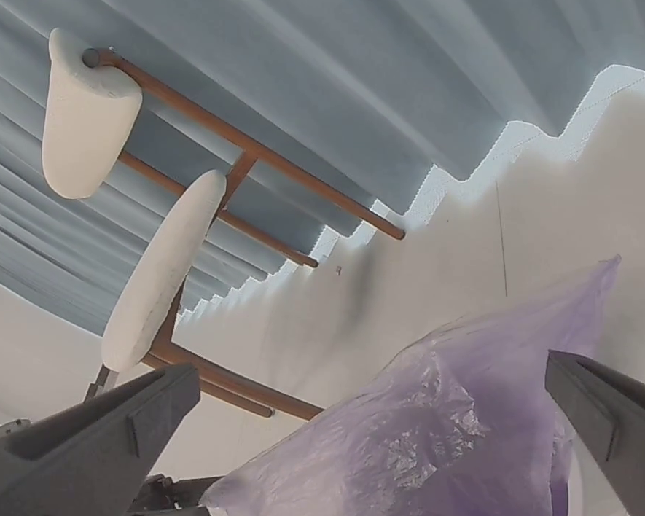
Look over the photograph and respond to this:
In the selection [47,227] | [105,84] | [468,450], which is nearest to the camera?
[468,450]

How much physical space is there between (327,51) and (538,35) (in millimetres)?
340

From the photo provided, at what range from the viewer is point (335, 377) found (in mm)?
845

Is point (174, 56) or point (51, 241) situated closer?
point (174, 56)

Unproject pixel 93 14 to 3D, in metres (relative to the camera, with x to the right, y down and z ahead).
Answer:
(-0.478, -0.455, 0.603)

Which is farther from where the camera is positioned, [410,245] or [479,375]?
[410,245]

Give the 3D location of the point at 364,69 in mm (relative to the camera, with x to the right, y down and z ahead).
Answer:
(63, -301, 556)

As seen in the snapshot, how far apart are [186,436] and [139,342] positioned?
1094 mm

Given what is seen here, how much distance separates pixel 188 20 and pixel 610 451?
732mm

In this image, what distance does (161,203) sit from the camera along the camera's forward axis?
41.59 inches

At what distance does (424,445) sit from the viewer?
179 mm

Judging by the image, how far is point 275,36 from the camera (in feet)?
2.021

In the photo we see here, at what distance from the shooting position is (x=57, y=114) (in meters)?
0.671

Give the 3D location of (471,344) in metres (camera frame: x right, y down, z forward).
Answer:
(0.076, 0.047, 0.188)

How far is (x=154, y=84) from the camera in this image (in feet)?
1.948

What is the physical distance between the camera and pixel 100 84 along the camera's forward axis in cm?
47.3

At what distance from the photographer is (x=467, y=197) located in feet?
2.466

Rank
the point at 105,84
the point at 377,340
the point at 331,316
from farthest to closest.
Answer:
the point at 331,316 > the point at 377,340 > the point at 105,84

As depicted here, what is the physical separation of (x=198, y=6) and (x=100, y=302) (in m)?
2.322

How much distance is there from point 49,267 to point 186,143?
1781 mm

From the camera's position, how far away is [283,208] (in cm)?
104.3

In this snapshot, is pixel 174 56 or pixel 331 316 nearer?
pixel 174 56

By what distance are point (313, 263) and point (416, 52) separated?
71.0cm
